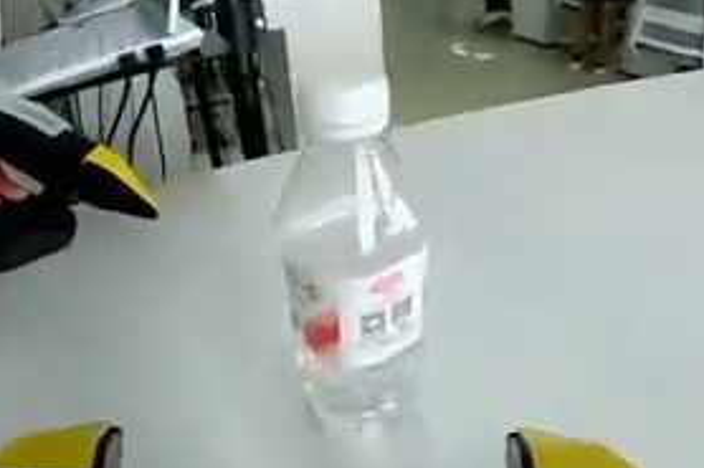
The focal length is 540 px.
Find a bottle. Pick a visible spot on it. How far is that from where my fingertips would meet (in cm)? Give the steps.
Where the fingertips would meet: pixel (352, 421), depth ≈ 12.8 cm
Bottle: pixel (350, 239), depth ≈ 19.0 cm
Forward = object depth - fingertip depth = 19.0 - 12.8 = 6.2 cm
Right of the fingertips ≈ 0.4 cm
Down from the fingertips ≈ -4.3 cm
Straight-line distance = √(forward² + right² + down²) = √(6.2² + 0.4² + (-4.3)²) = 7.6 cm
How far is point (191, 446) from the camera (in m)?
0.26
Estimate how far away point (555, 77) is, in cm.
304.2
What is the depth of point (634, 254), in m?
0.35
